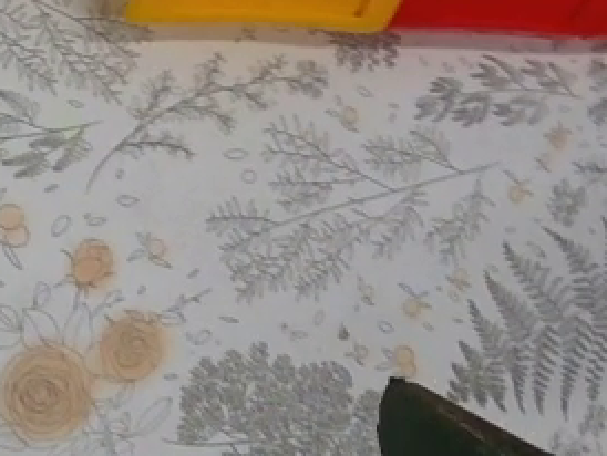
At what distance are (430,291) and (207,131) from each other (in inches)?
5.52

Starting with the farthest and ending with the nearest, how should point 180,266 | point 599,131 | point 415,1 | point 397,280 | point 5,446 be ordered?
point 599,131 > point 397,280 > point 415,1 > point 180,266 > point 5,446

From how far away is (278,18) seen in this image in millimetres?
373

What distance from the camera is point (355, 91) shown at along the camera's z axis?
0.424m

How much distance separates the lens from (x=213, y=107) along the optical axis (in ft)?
1.255

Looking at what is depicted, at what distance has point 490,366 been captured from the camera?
0.460 m

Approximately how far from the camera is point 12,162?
33.2 cm

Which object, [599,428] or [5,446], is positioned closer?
[5,446]

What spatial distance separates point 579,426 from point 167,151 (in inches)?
10.85

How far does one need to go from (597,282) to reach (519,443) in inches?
16.05

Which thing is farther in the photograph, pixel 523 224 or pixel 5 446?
pixel 523 224

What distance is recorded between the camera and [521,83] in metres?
0.482

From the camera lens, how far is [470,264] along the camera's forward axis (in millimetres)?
457

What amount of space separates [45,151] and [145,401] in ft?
0.365

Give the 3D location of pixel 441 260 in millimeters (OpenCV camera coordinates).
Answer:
(66, 16, 446)

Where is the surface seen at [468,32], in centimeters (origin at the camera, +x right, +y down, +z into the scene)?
(7.5, -9.1, 43.6)

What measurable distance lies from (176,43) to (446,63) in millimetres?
147

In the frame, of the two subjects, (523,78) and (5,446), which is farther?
(523,78)

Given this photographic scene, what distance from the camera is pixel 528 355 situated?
47.5 centimetres

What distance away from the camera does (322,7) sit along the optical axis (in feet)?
1.239

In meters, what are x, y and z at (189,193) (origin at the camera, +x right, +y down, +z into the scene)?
(-0.049, -0.015, 0.374)

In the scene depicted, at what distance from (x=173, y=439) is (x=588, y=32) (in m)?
0.291

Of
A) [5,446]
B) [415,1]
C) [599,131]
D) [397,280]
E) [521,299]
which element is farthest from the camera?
[599,131]
